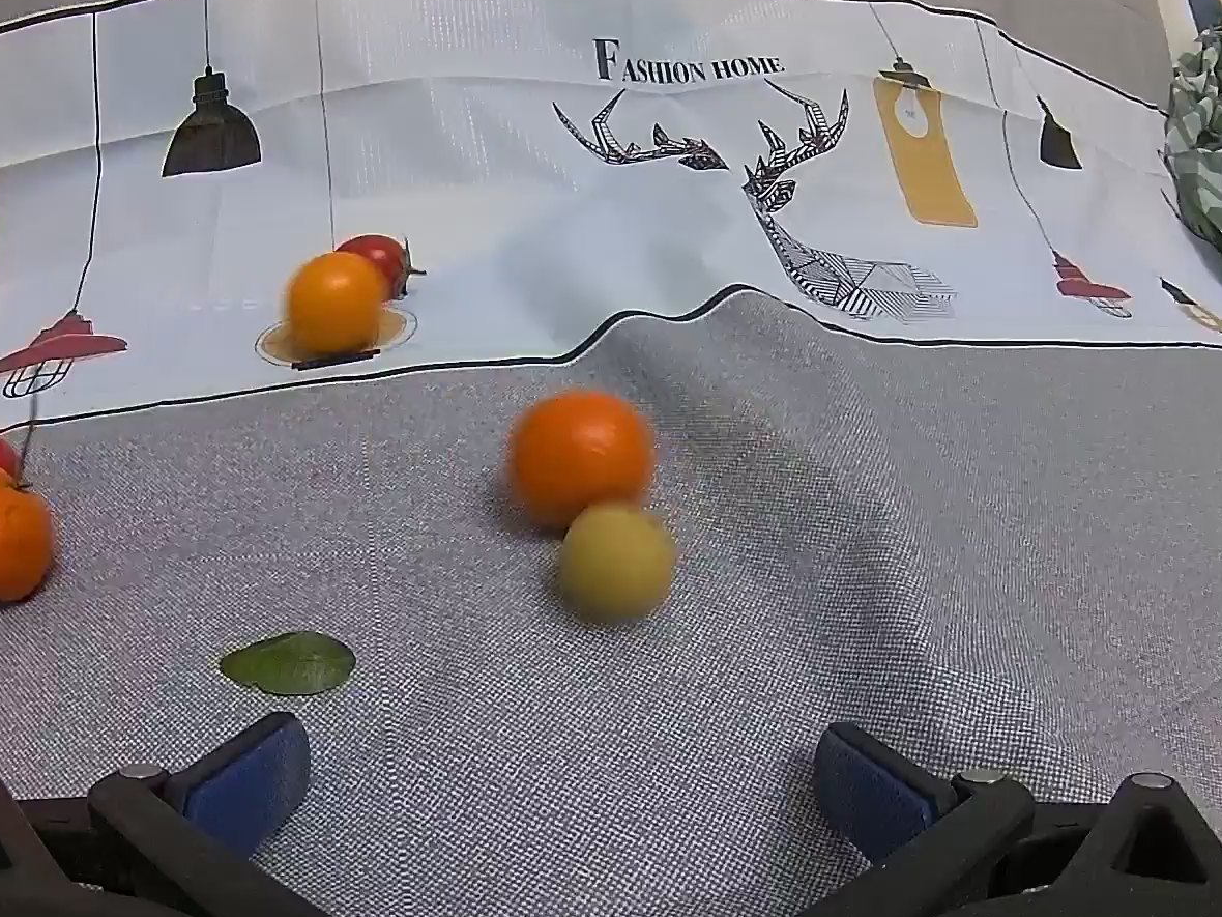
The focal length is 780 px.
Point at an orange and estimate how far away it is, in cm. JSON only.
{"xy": [580, 448], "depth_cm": 19.2}
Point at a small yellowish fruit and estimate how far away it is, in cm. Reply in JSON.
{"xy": [614, 550], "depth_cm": 17.1}
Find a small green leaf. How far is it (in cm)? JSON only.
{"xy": [292, 663], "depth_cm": 16.5}
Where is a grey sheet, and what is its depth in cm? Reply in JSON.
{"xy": [1075, 569], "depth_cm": 19.5}
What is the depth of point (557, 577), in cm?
18.9
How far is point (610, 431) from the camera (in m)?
0.194
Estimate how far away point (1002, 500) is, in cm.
21.6
